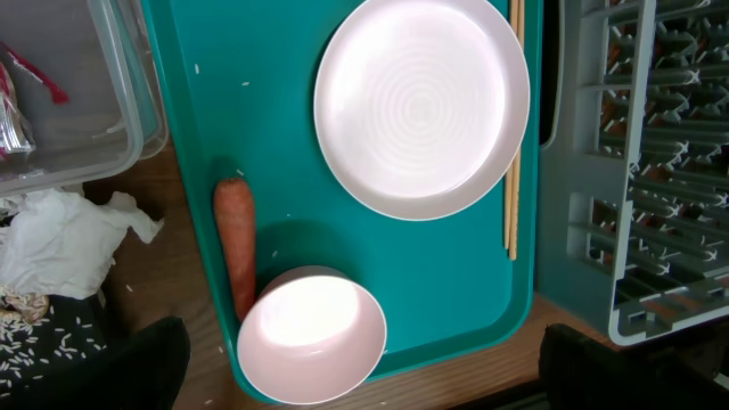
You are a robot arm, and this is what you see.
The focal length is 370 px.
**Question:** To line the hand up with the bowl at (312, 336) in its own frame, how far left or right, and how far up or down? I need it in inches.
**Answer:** 1.9 inches left; 7.2 inches down

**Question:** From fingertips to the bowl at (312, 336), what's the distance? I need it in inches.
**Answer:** Approximately 10.2 inches

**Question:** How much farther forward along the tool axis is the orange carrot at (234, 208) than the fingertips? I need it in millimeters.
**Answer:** Approximately 172 millimeters

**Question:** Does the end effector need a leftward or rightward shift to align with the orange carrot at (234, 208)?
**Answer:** Left

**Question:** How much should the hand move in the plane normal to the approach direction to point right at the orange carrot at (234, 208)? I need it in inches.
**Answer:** 3.8 inches left; 2.0 inches down

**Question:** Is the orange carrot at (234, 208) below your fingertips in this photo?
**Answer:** No

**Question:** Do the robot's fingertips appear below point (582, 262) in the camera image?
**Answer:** Yes

